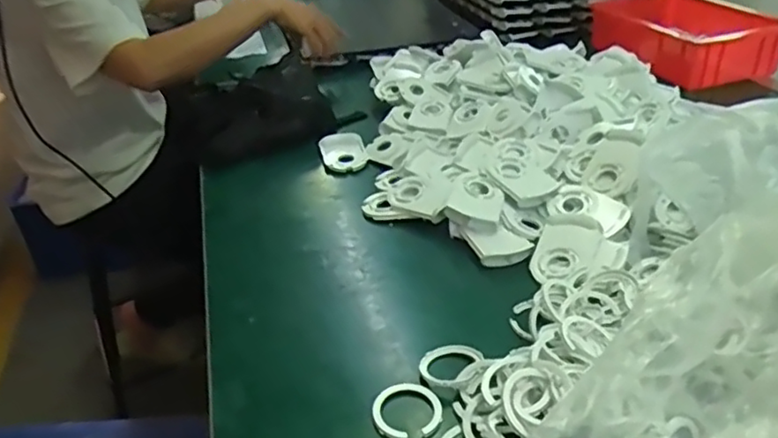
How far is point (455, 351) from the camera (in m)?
0.497
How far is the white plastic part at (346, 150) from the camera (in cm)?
84.3
